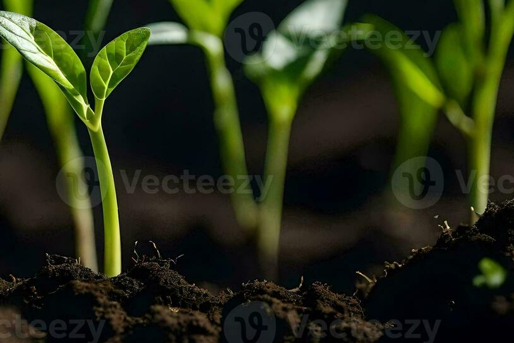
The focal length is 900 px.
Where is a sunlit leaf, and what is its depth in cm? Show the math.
Location: (117, 60)
Edge pixels: (93, 93), (144, 28)
Size in pixels = √((144 − 93)² + (93 − 28)²) = 83 px
Real size ≈ 1.2 cm
Depth = focal length × real size ÷ size in pixels = 900 × 1.2 ÷ 83 = 13.0 cm
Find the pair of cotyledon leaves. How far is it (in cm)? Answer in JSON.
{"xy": [68, 59], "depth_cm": 13.1}
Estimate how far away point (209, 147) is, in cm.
22.0
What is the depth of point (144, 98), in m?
0.222
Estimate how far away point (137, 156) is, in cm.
21.8
